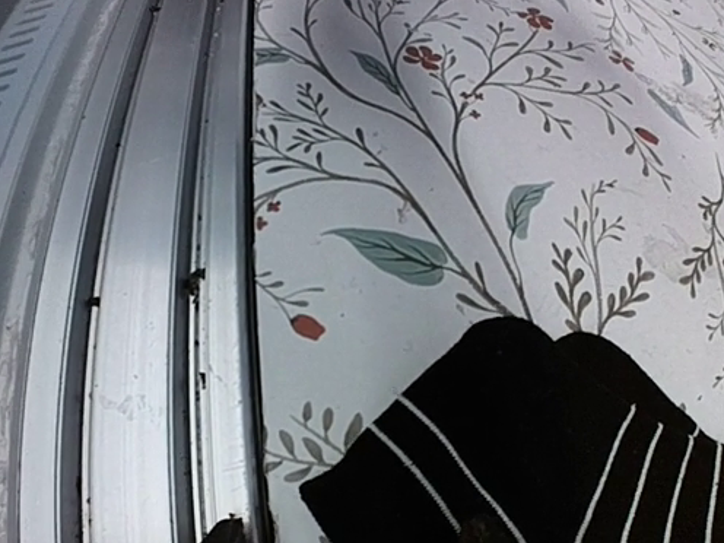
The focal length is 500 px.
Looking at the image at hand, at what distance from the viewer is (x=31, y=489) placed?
9.3cm

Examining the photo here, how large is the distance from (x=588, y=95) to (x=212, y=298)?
6.55 inches

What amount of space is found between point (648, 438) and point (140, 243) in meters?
0.14

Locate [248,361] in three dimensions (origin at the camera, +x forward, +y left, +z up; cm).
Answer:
(11.8, 2.8, -2.2)

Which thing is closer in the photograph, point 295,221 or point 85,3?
point 295,221

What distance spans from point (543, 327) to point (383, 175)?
0.213 ft

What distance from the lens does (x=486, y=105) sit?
0.564 feet

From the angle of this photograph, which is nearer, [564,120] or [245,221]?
[245,221]

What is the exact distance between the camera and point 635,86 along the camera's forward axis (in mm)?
194

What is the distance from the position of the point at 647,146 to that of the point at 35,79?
24.8 centimetres

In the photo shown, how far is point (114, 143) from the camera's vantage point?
0.15 m

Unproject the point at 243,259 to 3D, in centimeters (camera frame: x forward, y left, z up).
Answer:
(13.2, 3.2, 0.3)

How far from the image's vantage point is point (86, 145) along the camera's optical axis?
14.7 centimetres

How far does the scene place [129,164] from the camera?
0.14 meters

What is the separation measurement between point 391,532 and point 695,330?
0.11 meters

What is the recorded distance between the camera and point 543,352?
110mm

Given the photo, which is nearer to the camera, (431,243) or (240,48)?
(431,243)

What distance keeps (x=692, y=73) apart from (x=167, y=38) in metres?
0.26

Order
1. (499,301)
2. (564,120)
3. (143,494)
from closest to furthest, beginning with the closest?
(143,494) < (499,301) < (564,120)

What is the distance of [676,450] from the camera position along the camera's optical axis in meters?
0.10

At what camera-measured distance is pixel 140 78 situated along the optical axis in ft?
0.55

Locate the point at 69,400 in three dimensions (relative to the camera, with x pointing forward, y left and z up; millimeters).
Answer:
(106, 73, -32)

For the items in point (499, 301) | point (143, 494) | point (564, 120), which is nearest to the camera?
point (143, 494)
